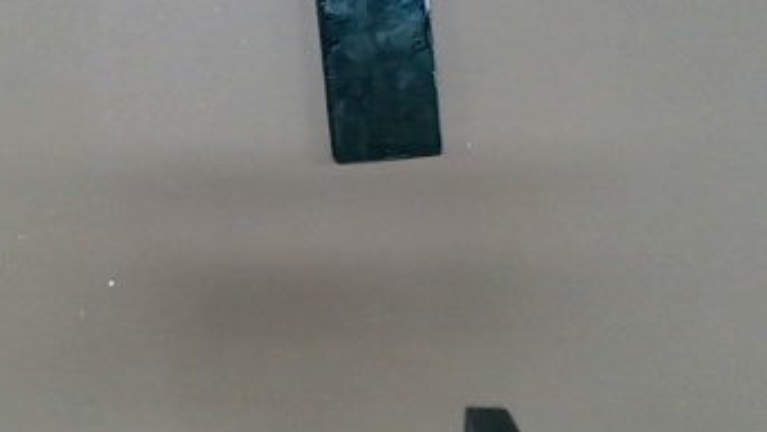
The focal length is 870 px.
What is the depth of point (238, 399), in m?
0.594
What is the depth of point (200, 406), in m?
0.595
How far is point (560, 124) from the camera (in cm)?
56.5
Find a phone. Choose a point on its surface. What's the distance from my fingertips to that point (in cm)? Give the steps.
Where the fingertips would meet: pixel (217, 426), depth ≈ 16.4 cm
Phone: pixel (376, 36), depth ≈ 55.4 cm
Ahead = object depth - fingertip depth = 55.4 - 16.4 = 39.0 cm
Right of the fingertips ≈ 7.6 cm
Down from the fingertips ≈ -10.7 cm
Straight-line distance = sqrt(ahead^2 + right^2 + down^2) = sqrt(39.0^2 + 7.6^2 + (-10.7)^2) = 41.1 cm
